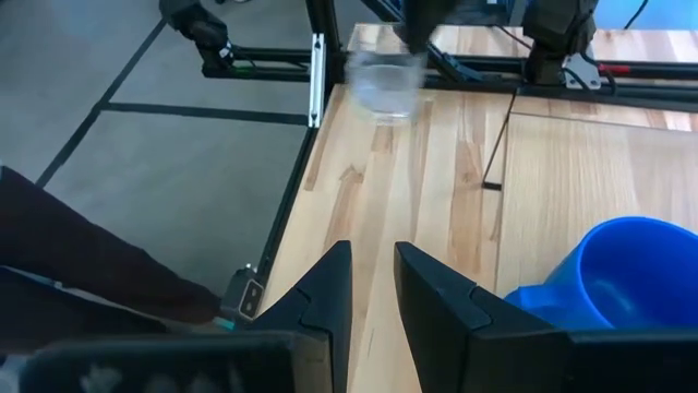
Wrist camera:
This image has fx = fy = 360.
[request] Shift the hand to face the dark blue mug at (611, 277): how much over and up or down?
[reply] Right by 19.3cm and down by 9.8cm.
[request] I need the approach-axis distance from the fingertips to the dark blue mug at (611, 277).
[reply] 13.6cm.
